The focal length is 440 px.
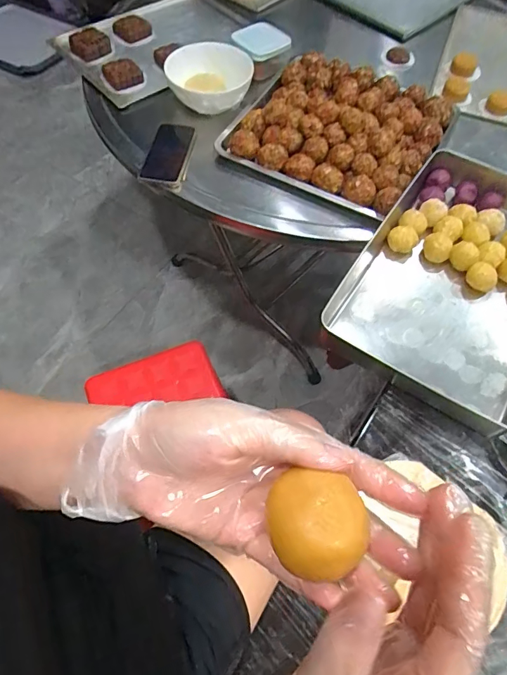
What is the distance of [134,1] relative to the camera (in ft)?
3.85

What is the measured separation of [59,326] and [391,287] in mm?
1307

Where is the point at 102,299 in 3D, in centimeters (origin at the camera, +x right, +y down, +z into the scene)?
(-56.2, -14.0, 163.2)

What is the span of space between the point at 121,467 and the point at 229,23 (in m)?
1.31

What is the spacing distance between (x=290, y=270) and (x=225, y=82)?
0.76m

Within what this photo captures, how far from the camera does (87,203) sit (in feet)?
6.16

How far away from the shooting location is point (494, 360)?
64.2 cm

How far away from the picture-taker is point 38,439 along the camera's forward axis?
0.854ft

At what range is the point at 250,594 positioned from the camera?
0.43 metres

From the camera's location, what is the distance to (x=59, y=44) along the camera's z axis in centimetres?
104.2

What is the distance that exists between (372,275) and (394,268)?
0.05 metres

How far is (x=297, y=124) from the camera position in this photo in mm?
809

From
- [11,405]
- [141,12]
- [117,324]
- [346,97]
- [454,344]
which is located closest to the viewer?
[11,405]

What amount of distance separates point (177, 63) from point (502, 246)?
72.2 centimetres

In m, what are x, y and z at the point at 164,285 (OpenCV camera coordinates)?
(-0.337, -0.195, 1.662)

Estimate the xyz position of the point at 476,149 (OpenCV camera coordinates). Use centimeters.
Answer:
(46.6, -39.3, 91.6)

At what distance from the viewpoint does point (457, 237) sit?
725mm

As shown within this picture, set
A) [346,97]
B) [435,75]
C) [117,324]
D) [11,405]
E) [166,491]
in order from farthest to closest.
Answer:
1. [117,324]
2. [435,75]
3. [346,97]
4. [11,405]
5. [166,491]

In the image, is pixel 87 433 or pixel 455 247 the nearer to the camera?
pixel 87 433

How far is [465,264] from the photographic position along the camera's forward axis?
703 millimetres

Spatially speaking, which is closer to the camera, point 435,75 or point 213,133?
point 213,133

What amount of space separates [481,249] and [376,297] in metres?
0.19

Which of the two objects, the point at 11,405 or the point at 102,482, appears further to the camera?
the point at 11,405
